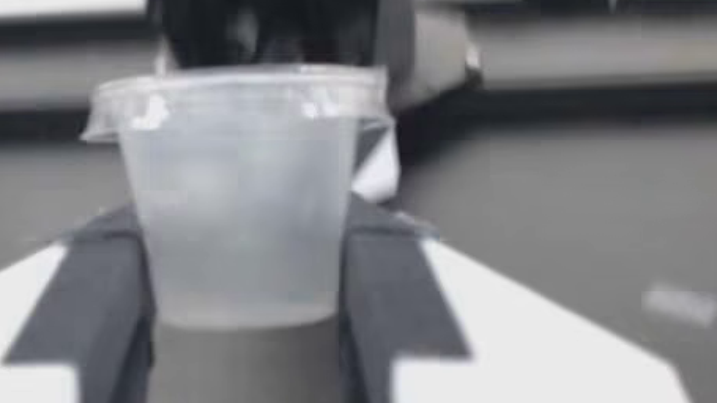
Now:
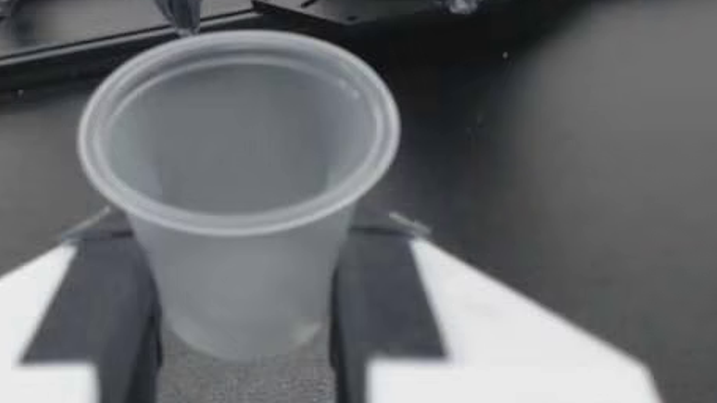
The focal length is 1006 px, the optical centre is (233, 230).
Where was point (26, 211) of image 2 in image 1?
out of view
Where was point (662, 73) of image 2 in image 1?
[536, 201]
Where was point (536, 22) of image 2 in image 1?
[424, 143]
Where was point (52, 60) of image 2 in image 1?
out of view
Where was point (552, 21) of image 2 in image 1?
[439, 143]
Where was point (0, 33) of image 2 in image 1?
out of view
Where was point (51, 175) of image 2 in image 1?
out of view
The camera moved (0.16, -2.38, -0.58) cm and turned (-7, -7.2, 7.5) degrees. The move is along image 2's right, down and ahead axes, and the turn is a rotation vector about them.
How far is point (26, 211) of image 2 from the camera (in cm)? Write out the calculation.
Match in image 1: out of view, so can't triangulate
Estimated depth ≈ 53.6 cm
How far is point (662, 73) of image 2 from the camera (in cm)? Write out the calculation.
Match in image 1: (536, 201)
Lens distortion: small
Corrected for the turn = (536, 201) rotated by (7, 7.2, -7.5) degrees = (670, 22)
Parallax in y = 22 − 73 = -51 px
Pixels from centre = 22 − 230 = -208 px
Depth = (focal length × move down − pixels from centre × move ahead) / parallax = (1006 × (-2.38) − (-208) × (-0.58)) / (-51) = (-2394.28 − 120.64) / (-51) = -2514.92 / (-51) = 49.3 cm
